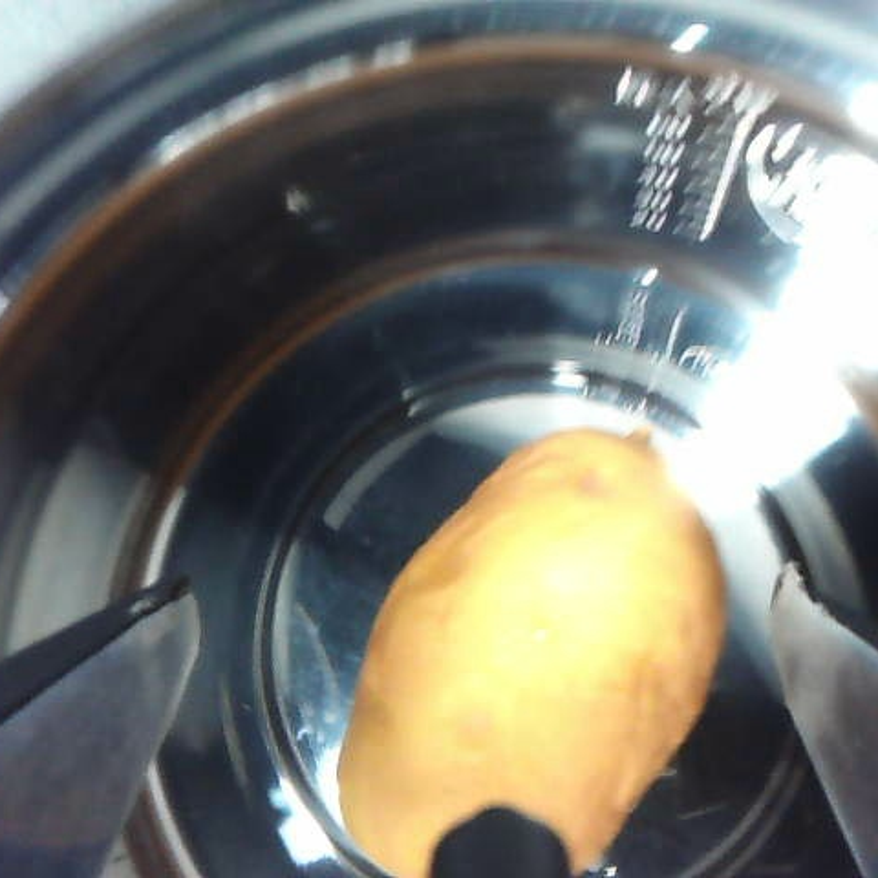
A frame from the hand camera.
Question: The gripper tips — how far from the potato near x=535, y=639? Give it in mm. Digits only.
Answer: 11

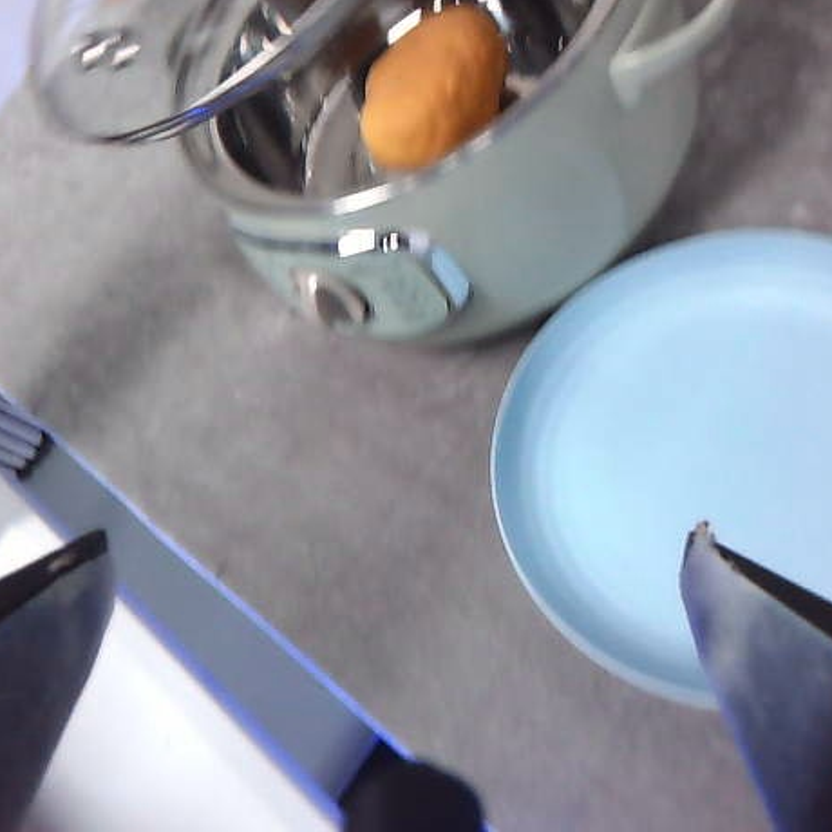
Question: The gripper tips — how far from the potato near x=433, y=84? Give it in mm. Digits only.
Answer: 309

